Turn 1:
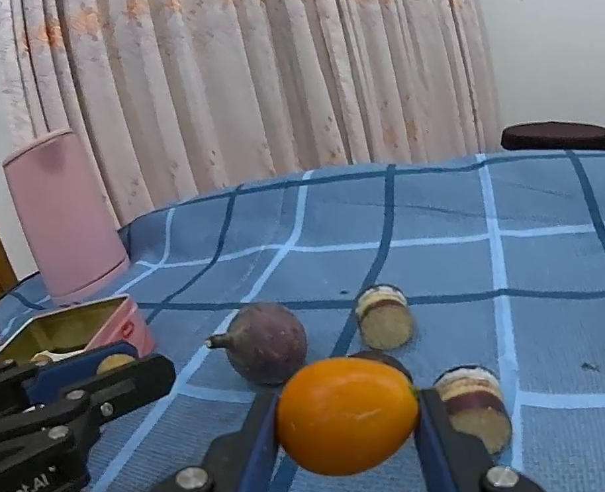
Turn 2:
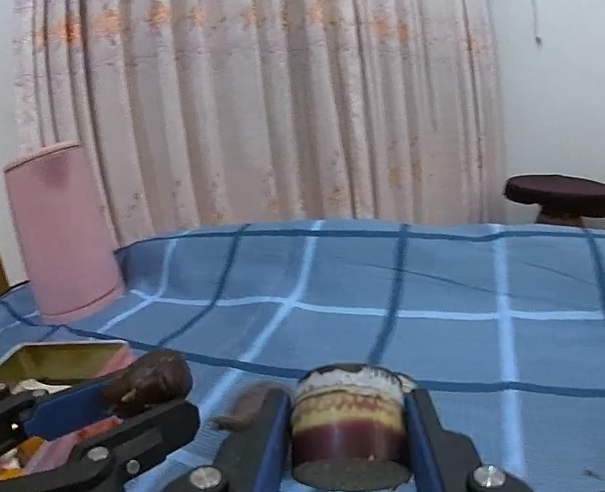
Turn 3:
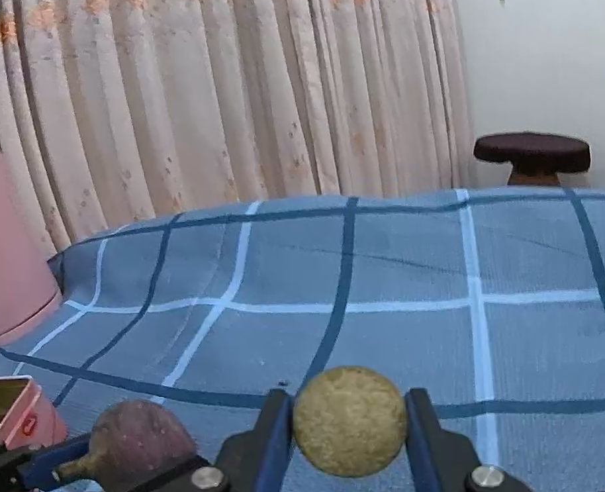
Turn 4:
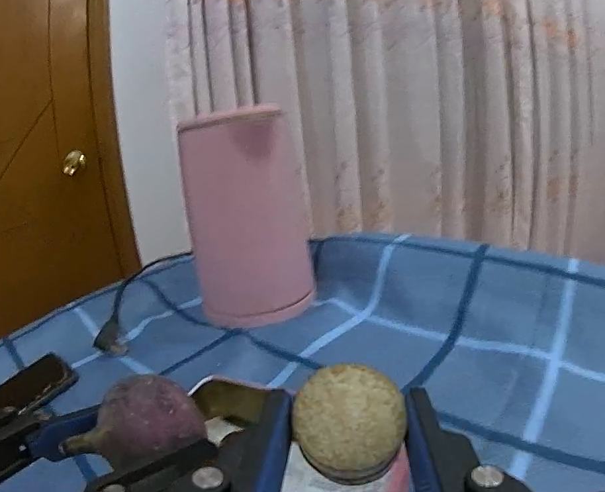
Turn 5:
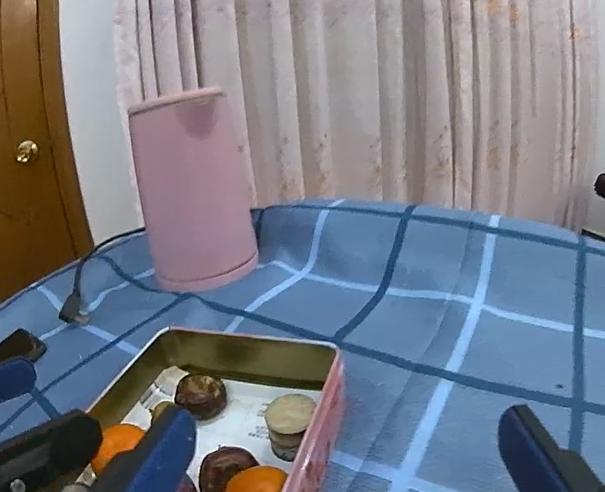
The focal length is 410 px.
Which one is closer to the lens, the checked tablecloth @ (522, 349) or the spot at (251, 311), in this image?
The checked tablecloth @ (522, 349)
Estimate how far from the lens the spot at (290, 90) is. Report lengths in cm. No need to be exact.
110 cm
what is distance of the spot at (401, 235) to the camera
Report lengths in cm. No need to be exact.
45 cm
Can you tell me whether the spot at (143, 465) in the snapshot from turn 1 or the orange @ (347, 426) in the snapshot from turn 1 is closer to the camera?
The orange @ (347, 426) in the snapshot from turn 1
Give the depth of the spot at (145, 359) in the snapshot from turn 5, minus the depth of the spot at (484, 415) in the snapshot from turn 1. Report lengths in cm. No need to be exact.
15 cm
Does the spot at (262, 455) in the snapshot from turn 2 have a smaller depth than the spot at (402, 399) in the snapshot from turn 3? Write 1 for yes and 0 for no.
1
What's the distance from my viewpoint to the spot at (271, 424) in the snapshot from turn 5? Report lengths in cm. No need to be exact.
22 cm
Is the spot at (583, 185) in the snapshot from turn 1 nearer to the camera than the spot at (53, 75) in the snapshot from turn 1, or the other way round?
The spot at (583, 185) in the snapshot from turn 1
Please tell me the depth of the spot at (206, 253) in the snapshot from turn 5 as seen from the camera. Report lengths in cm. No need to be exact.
46 cm
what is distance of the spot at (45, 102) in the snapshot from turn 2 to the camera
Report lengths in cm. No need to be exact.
89 cm
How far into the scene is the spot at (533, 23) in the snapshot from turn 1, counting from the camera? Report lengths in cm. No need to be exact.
189 cm
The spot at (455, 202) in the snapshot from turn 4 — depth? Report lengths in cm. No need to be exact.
132 cm
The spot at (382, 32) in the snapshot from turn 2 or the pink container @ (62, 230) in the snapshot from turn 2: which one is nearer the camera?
The pink container @ (62, 230) in the snapshot from turn 2
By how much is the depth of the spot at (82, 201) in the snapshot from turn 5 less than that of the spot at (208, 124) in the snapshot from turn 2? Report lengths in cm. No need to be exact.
21 cm
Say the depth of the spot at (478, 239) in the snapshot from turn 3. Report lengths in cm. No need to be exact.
31 cm
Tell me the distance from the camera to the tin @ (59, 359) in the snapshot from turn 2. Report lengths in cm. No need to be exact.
31 cm
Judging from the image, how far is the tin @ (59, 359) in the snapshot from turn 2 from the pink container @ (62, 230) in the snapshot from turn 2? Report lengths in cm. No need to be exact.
20 cm
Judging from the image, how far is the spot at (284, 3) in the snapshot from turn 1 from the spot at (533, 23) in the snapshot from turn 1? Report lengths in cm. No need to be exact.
160 cm
